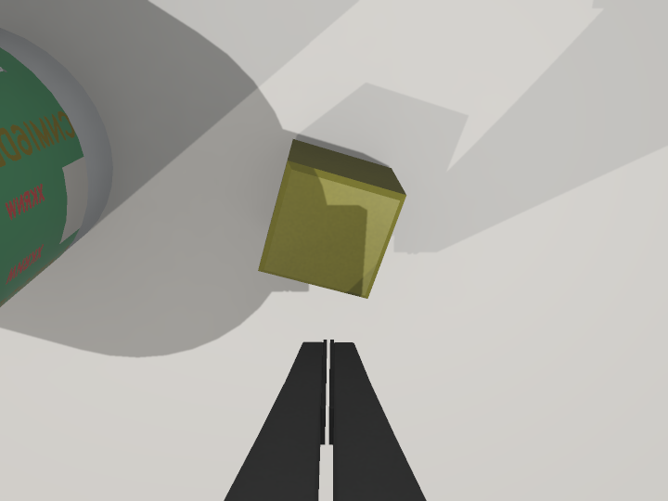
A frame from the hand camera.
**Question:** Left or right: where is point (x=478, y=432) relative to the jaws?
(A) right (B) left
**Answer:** (A)

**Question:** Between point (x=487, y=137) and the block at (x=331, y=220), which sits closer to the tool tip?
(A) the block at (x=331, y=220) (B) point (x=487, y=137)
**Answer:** (A)

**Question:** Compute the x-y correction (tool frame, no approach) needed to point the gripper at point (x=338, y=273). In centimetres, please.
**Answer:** Right: 0 centimetres and up: 2 centimetres.

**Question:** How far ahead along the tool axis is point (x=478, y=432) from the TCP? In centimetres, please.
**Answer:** 4 centimetres.

